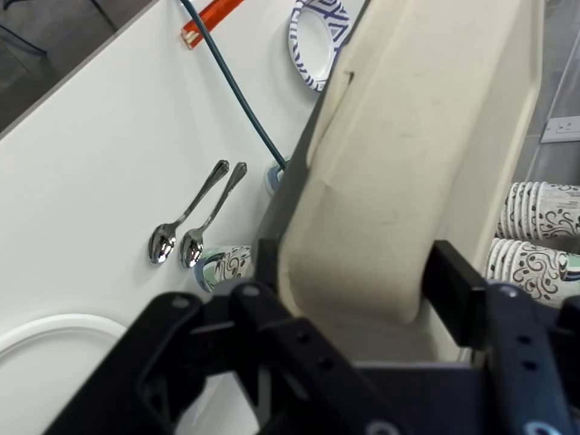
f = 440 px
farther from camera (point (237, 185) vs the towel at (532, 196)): not in frame
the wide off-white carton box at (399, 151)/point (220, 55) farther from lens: point (220, 55)
